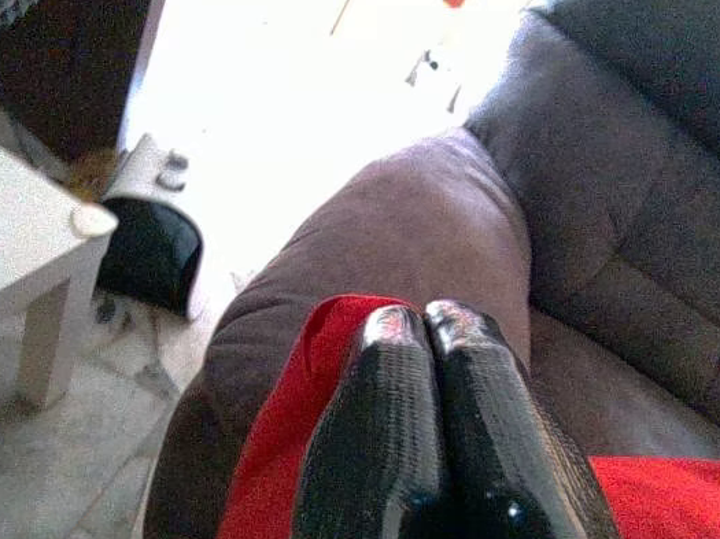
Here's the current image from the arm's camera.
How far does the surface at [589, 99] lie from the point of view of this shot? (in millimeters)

724

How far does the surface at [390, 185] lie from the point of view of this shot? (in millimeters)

537

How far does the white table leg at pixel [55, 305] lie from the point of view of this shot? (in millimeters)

644

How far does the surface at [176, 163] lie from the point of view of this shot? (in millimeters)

920

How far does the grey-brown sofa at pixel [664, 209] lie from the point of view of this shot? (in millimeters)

753

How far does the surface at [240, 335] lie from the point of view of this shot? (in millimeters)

349

